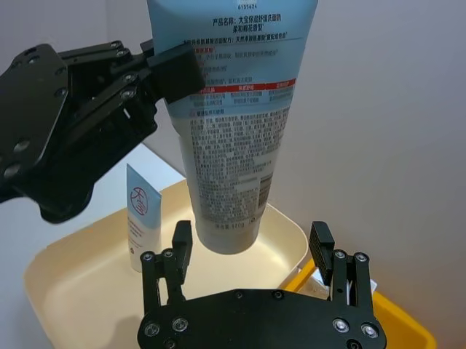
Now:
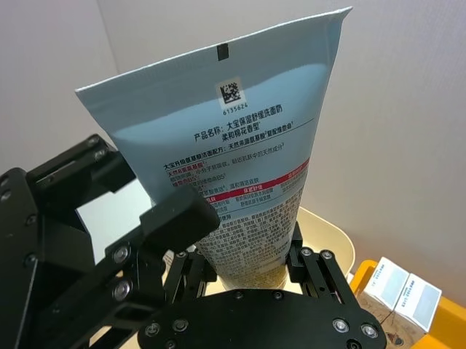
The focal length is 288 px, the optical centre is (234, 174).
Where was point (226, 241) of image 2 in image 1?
[215, 137]
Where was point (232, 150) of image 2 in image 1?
[238, 43]
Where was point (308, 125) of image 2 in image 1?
[295, 41]
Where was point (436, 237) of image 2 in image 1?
[381, 237]
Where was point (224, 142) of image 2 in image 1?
[233, 34]
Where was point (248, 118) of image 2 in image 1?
[255, 17]
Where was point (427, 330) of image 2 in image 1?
hidden
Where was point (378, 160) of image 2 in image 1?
[341, 161]
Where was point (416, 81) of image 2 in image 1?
[381, 92]
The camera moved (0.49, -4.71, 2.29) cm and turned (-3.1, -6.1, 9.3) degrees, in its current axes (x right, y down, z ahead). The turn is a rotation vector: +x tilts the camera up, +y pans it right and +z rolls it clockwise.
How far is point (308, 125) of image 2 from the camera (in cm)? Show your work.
Same point in image 1: (295, 41)
Lens distortion: small
With the camera's turn undone = (295, 41) rotated by (3.1, 6.1, -9.3) degrees = (305, 7)
Parallax in y = 7 − 125 = -118 px
Pixels from centre = 7 − 174 = -167 px
Depth = (focal length × move down − pixels from centre × move ahead) ÷ parallax = (288 × (-4.71) − (-167) × 2.29) ÷ (-118) = (-1356.48 − (-382.43)) ÷ (-118) = -974.05 ÷ (-118) = 8.3 cm
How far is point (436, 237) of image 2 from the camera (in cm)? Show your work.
Same point in image 1: (381, 237)
Lens distortion: small
With the camera's turn undone = (381, 237) rotated by (3.1, 6.1, -9.3) degrees = (428, 196)
Parallax in y = 196 − 237 = -41 px
Pixels from centre = 196 − 174 = 22 px
Depth = (focal length × move down − pixels from centre × move ahead) ÷ parallax = (288 × (-4.71) − 22 × 2.29) ÷ (-41) = (-1356.48 − 50.38) ÷ (-41) = -1406.86 ÷ (-41) = 34.3 cm
